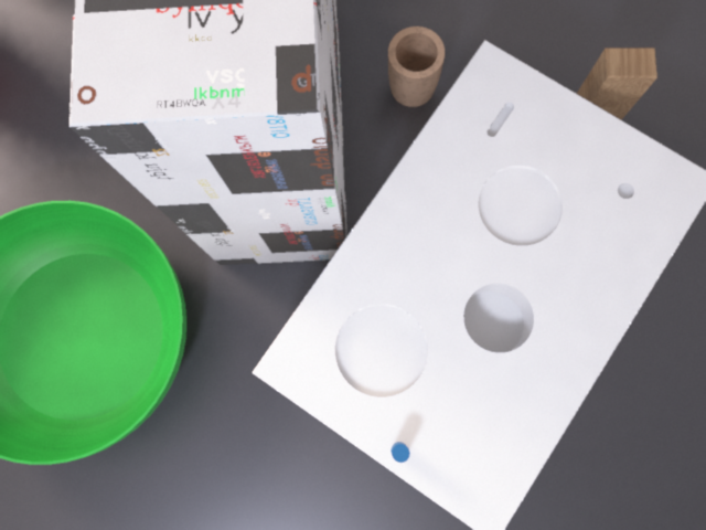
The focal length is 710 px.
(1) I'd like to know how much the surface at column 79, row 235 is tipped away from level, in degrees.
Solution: 46°
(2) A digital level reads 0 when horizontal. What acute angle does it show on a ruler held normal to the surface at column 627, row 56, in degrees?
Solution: 90°
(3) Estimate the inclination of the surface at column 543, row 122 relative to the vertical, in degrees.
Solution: 90°
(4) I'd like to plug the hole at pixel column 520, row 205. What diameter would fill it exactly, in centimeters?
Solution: 4 centimeters
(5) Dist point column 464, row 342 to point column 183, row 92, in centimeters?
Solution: 18 centimeters
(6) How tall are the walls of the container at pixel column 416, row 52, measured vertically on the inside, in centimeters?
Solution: 4 centimeters
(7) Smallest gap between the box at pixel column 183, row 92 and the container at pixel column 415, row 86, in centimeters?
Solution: 3 centimeters
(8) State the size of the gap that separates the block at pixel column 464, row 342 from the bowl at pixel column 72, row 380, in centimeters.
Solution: 5 centimeters
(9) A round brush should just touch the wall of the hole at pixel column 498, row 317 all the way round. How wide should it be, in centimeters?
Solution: 3 centimeters
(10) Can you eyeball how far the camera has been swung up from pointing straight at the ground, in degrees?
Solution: 12°
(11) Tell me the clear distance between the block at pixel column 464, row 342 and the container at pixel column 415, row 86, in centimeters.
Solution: 2 centimeters
